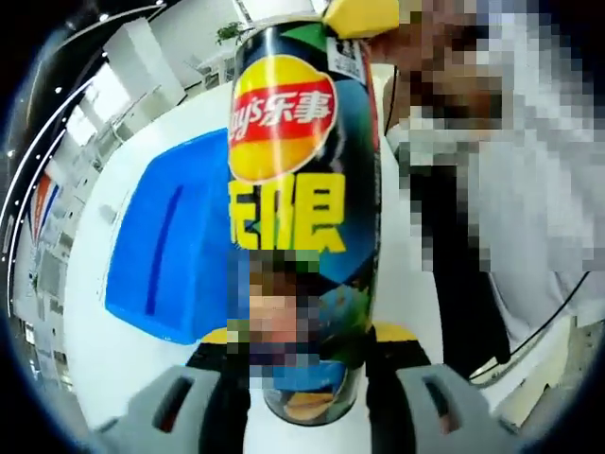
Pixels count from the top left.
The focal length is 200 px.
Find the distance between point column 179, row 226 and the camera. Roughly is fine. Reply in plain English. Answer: Point column 179, row 226 sits 240 millimetres from the camera.
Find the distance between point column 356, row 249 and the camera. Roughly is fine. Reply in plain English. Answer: Point column 356, row 249 sits 64 millimetres from the camera.
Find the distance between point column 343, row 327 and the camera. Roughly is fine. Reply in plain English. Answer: Point column 343, row 327 sits 68 millimetres from the camera.
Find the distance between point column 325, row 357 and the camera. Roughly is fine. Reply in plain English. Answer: Point column 325, row 357 sits 69 millimetres from the camera.
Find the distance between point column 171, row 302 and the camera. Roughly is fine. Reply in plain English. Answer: Point column 171, row 302 sits 191 millimetres from the camera.
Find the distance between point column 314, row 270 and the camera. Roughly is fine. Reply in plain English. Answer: Point column 314, row 270 sits 63 millimetres from the camera.
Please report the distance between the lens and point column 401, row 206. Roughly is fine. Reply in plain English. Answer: By my estimate, point column 401, row 206 is 196 millimetres from the camera.
